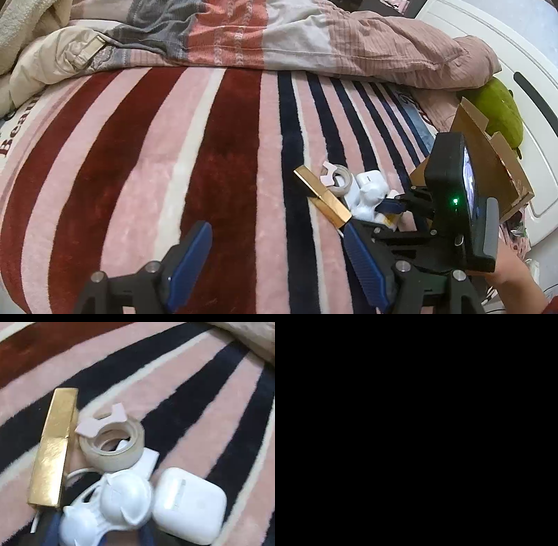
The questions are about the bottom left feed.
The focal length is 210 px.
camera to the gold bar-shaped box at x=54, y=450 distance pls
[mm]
118 millimeters
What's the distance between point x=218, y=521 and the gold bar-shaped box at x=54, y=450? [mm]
111 millimeters
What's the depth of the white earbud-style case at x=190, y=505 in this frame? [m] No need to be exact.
0.12 meters
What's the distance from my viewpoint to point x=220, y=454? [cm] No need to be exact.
17 centimeters
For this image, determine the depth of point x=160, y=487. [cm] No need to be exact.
13 centimeters
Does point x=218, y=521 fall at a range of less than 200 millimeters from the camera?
Yep
